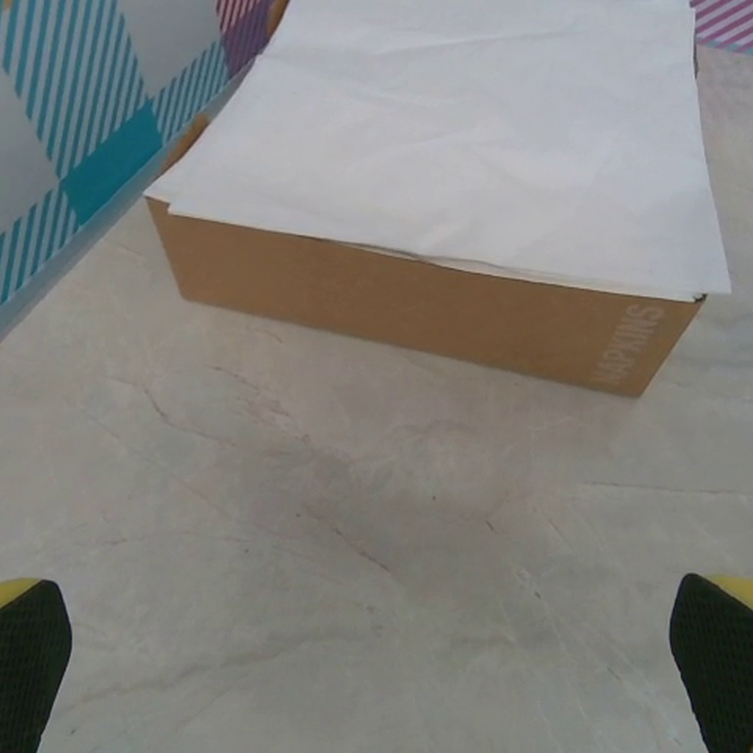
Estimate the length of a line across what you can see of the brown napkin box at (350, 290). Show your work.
Actual span ≈ 20.1 cm
Opposite edges: (166, 258), (673, 347)
Span in pixels = √((673 − 166)² + (347 − 258)²) = 515 px
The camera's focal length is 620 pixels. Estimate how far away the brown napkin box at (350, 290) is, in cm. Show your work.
Depth = focal length × actual span / span in pixels = 620 × 20.1 / 515 = 24.2 cm
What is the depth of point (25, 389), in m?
0.254
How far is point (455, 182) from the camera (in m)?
0.233
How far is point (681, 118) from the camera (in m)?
0.255
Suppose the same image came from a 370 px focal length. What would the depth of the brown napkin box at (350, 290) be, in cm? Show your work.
Depth = focal length × actual span / span in pixels = 370 × 20.1 / 515 = 14.4 cm
